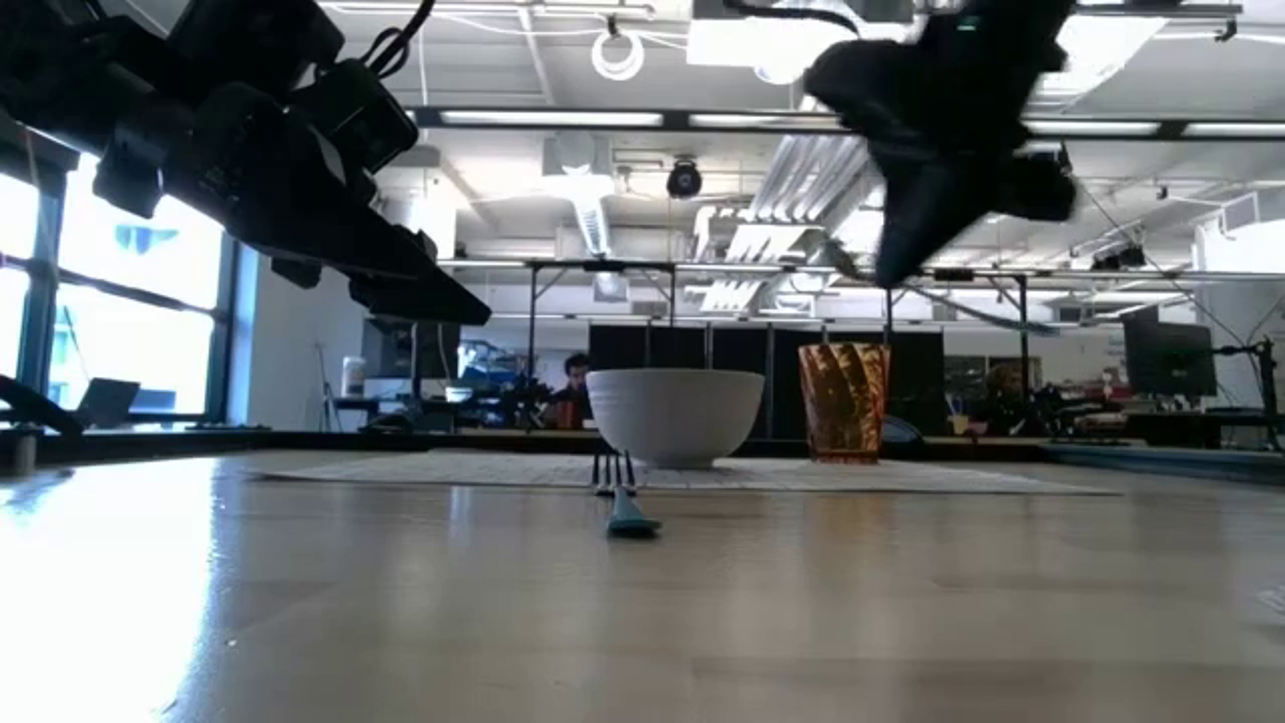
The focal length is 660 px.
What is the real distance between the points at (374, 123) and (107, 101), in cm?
14.5
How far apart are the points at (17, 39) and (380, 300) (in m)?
0.221
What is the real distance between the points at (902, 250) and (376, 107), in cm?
29.5
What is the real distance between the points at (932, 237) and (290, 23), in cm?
37.3
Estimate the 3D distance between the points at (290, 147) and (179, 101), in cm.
13.1
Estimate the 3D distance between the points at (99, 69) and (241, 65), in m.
0.069
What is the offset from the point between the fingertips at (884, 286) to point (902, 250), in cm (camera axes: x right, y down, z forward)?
0.4, -1.8, -1.7
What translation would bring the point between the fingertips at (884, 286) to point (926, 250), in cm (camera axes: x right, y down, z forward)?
1.8, -1.8, -1.6
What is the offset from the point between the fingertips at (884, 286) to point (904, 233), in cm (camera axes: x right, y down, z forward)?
0.4, -2.7, -1.8
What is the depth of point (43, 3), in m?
0.354
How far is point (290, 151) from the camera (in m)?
0.280
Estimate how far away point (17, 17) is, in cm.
35.7
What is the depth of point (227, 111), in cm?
26.2
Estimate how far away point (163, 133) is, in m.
0.340
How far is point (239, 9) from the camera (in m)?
0.347
